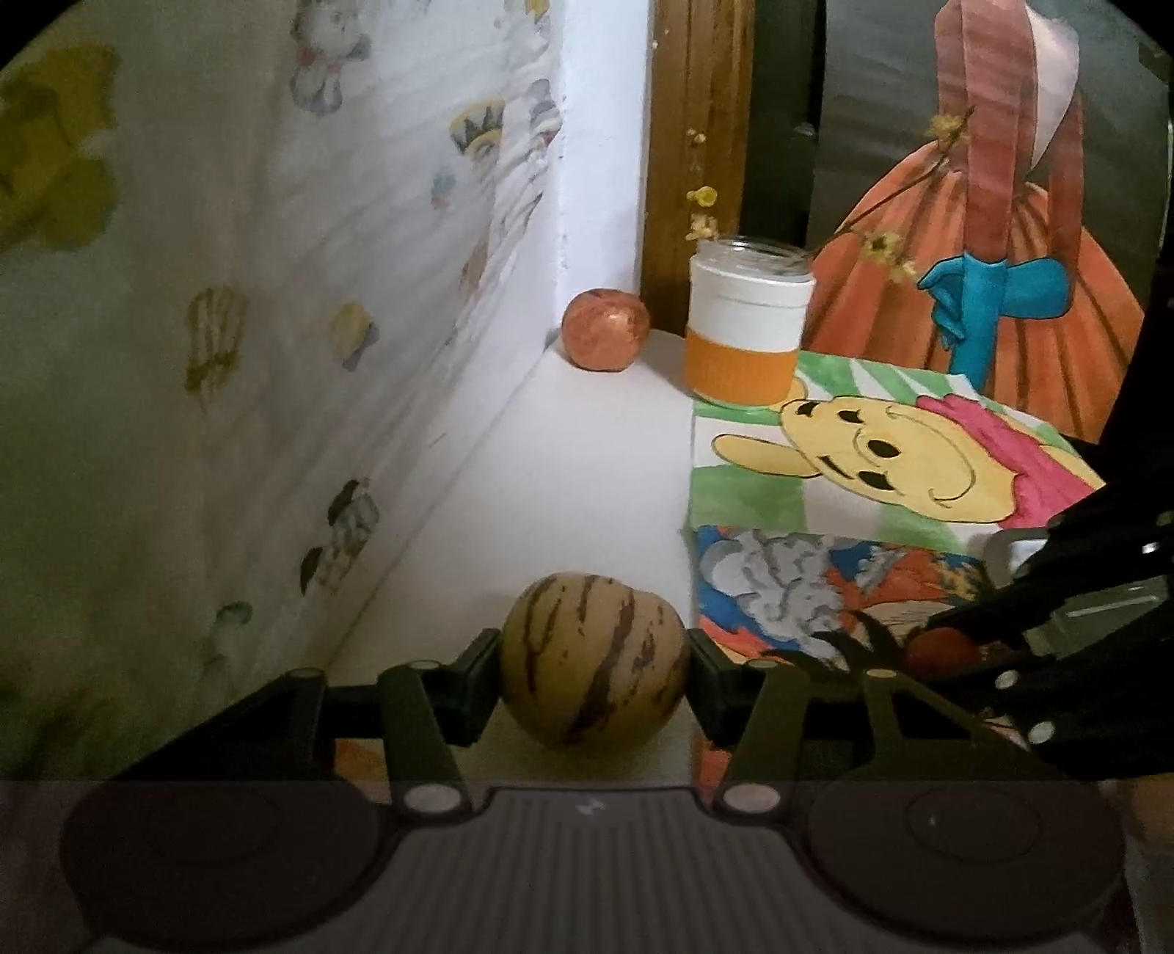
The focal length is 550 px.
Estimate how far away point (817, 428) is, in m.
0.342
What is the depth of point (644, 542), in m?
0.239
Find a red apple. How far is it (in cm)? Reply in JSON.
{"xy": [605, 323], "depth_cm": 36.1}
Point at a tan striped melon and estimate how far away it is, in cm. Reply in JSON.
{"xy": [593, 650], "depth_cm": 12.1}
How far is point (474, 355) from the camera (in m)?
0.278
